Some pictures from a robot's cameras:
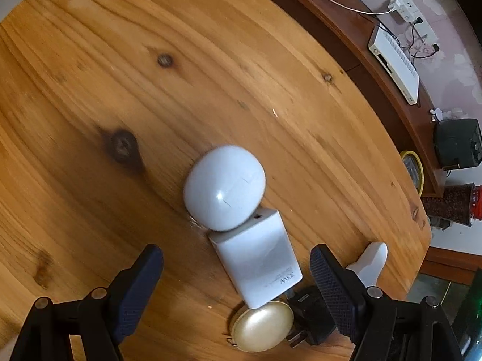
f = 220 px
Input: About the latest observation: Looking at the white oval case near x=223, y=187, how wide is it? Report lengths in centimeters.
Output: Looks like 5.3 cm.
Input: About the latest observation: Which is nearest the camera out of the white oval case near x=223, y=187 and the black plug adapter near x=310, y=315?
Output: It's the white oval case.
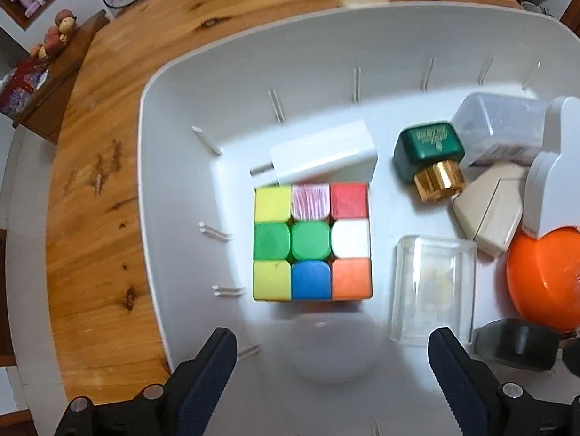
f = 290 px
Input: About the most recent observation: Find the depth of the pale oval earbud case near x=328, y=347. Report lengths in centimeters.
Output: It's about 17.3 cm away.
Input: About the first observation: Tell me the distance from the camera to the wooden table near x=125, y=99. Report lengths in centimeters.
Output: The wooden table near x=125, y=99 sits about 12.7 cm away.
